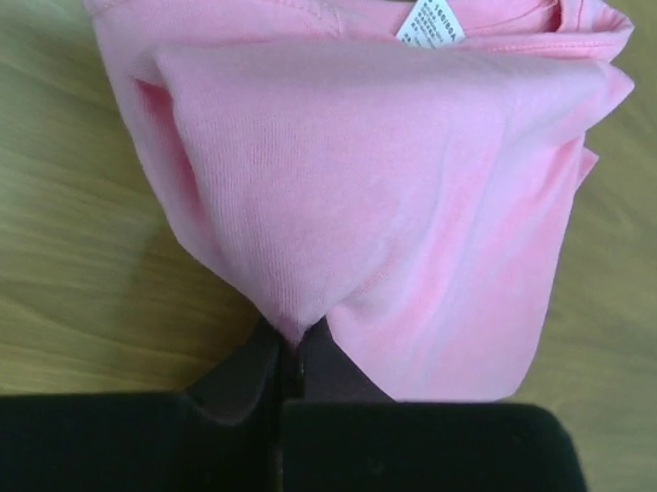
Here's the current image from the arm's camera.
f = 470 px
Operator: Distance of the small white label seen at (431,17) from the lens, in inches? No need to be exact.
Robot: 8
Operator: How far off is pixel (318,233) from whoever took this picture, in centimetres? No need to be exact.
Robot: 14
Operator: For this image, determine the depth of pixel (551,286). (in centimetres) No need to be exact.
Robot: 28
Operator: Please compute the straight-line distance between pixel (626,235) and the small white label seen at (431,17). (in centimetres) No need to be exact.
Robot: 22
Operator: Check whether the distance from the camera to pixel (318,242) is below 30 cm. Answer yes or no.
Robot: yes
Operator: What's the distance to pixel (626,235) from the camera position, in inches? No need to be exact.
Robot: 13
